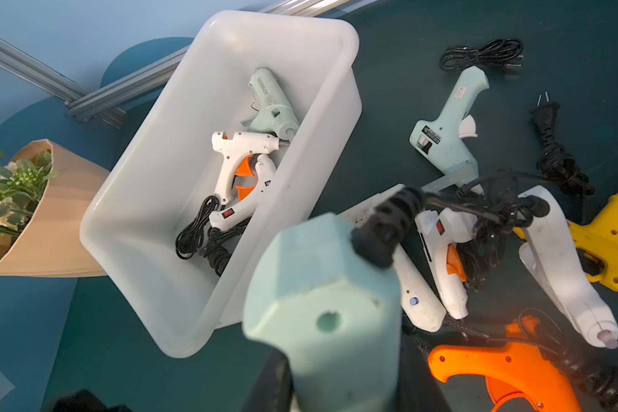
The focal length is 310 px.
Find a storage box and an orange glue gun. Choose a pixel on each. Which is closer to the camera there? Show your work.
Storage box: pixel (157, 186), depth ~ 50.6 cm
Orange glue gun: pixel (521, 376), depth ~ 26.8 cm
Comparison: 26.8 < 50.6
Closer to the camera: orange glue gun
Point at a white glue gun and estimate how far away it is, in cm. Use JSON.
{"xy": [548, 255], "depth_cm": 23.5}
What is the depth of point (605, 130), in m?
0.326
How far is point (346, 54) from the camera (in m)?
0.352
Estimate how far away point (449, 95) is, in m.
0.385
